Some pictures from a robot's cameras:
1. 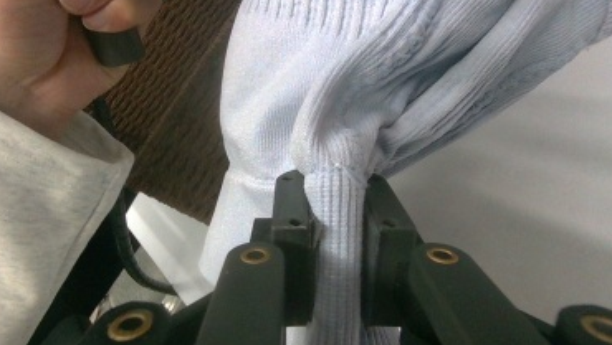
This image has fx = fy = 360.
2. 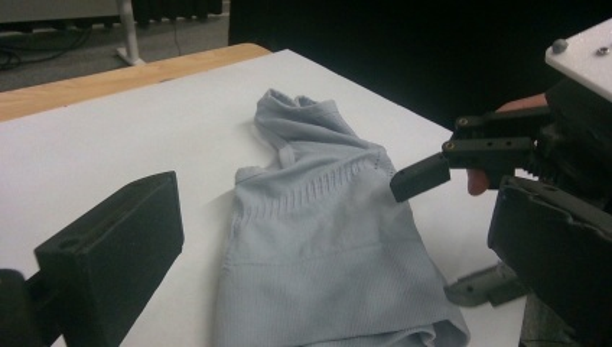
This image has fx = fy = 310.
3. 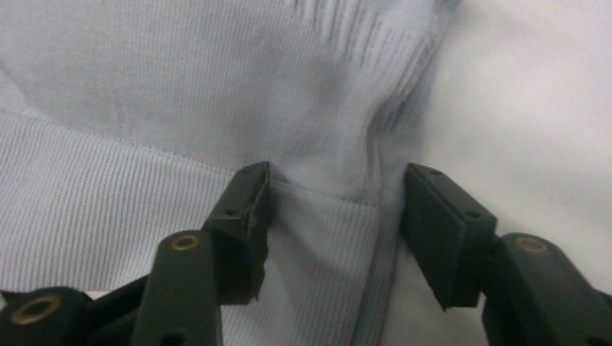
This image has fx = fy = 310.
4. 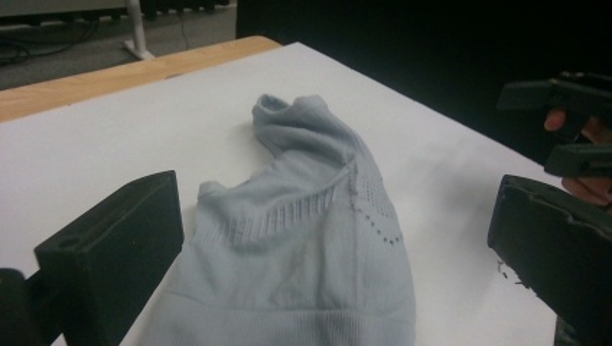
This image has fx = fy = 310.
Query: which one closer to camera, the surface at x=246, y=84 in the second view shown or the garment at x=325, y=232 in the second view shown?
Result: the garment at x=325, y=232 in the second view shown
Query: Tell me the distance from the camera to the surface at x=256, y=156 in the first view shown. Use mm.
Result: approx. 128 mm
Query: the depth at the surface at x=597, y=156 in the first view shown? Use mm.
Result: approx. 200 mm
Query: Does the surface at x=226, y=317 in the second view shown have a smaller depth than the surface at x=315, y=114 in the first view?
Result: nope
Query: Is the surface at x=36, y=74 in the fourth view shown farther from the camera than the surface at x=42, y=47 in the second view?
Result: nope
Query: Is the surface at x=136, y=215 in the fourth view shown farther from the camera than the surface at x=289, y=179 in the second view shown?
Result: nope
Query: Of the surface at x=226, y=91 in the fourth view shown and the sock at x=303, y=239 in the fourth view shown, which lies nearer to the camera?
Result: the sock at x=303, y=239 in the fourth view shown
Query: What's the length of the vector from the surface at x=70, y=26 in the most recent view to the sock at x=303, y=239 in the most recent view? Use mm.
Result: approx. 2247 mm
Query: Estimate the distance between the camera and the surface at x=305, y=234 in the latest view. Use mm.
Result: approx. 222 mm
